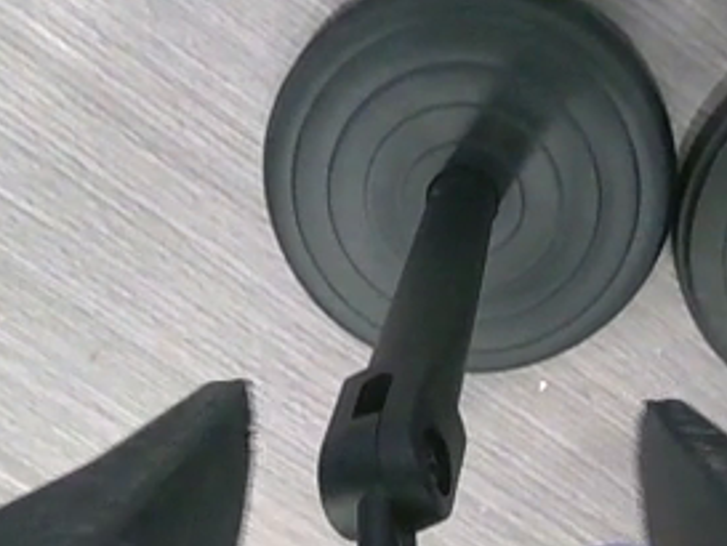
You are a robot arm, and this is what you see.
The camera sees pixel 536,259 at a depth of 28 cm.
As the crow flies, pixel 531,126 to pixel 6,102 is 15 cm.
The depth offset of pixel 259,241 relative to pixel 531,126 is 4 cm.
The depth of pixel 6,102 is 31 cm.
Relative to the camera, pixel 27,22 sits at a depth of 29 cm.
